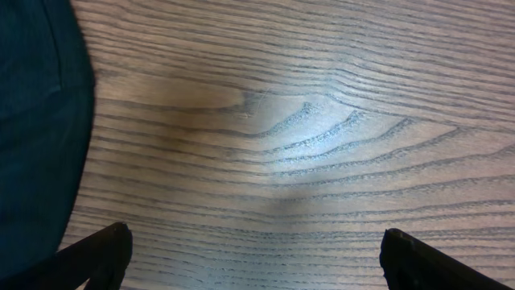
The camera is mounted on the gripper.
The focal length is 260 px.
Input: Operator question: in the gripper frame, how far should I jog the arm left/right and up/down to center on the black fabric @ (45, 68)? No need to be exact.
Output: Left by 5 inches, then up by 2 inches.
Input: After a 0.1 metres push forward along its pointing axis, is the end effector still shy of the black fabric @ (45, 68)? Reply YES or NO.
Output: NO.
